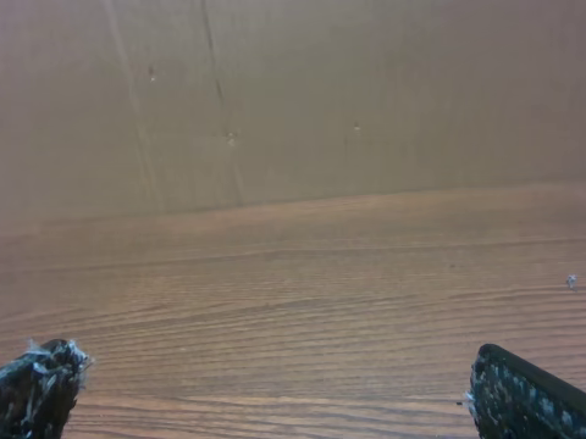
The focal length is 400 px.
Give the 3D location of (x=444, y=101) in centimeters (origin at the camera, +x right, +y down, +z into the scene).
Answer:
(21.4, -16.6, 56.2)

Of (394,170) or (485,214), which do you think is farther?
(394,170)

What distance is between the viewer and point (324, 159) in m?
0.612

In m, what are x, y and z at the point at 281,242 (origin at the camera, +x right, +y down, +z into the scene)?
(-0.016, 0.030, 0.530)

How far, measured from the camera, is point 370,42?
0.538 m

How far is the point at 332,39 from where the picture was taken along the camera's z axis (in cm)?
54.0

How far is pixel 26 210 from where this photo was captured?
0.701m

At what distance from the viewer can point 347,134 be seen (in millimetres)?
594

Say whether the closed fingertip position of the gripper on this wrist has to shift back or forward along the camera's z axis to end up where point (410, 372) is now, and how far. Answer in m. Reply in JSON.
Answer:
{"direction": "forward", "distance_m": 0.219}

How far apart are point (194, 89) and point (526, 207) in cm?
49.1

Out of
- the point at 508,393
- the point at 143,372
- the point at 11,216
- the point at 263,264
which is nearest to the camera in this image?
the point at 508,393

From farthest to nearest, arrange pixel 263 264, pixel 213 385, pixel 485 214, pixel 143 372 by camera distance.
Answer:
pixel 485 214
pixel 263 264
pixel 143 372
pixel 213 385

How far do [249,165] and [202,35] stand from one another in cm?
19.8

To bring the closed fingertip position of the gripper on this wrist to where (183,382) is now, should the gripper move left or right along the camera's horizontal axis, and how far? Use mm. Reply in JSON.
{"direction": "left", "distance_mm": 90}

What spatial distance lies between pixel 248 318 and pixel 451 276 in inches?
8.44

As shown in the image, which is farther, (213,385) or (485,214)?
(485,214)

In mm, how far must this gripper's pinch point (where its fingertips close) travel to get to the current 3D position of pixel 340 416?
223

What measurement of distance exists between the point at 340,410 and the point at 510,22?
516 mm

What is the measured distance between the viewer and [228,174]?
63.7 cm

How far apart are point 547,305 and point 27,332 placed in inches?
20.73

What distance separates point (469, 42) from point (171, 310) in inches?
19.91

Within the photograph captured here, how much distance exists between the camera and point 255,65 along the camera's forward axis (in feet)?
1.848

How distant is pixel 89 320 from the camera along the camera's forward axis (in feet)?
1.409

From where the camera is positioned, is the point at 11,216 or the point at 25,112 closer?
the point at 25,112

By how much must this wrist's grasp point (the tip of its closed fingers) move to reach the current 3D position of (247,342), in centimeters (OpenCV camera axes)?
(-4.0, 8.0, 27.3)

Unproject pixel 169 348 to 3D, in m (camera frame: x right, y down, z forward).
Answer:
(-0.118, 0.123, 0.373)

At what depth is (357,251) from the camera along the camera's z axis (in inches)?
19.03
